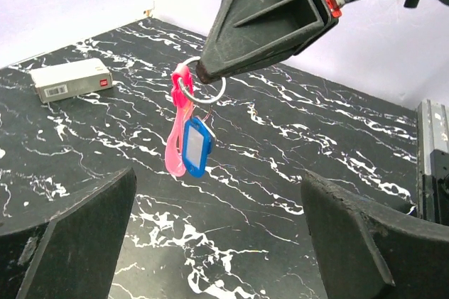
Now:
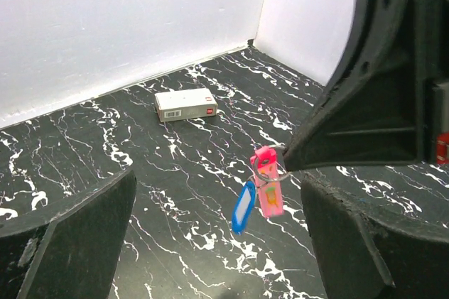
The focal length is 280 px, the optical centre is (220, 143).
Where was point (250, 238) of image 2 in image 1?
[163, 207]
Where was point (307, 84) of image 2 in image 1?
hidden
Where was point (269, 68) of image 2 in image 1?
[171, 35]
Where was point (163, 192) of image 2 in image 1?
[49, 180]
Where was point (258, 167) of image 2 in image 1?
moved
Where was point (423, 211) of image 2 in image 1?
[338, 143]
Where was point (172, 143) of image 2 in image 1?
[59, 123]
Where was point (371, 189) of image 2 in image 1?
[288, 132]
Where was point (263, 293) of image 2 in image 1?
[185, 263]
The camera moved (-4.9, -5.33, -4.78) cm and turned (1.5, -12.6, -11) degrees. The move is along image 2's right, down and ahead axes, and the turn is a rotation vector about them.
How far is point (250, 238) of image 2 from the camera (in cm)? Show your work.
Match in image 1: (163, 207)
Lens distortion: small
Without the rotation = (163, 207) rotated by (-1.5, 12.6, 11) degrees = (213, 207)
Shift in x = 213 - 250 = -37 px
Pixels from centre = 213 - 220 = -7 px
Depth = (focal length * move right - pixels from centre * move ahead) / shift = (280 * (-4.9) - (-7) * (-4.78)) / (-37) = (-1372 - 33.46) / (-37) = -1405.46 / (-37) = 38.0 cm
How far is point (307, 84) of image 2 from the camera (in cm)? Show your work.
Match in image 1: hidden, so can't triangulate
Depth ~ 72.3 cm
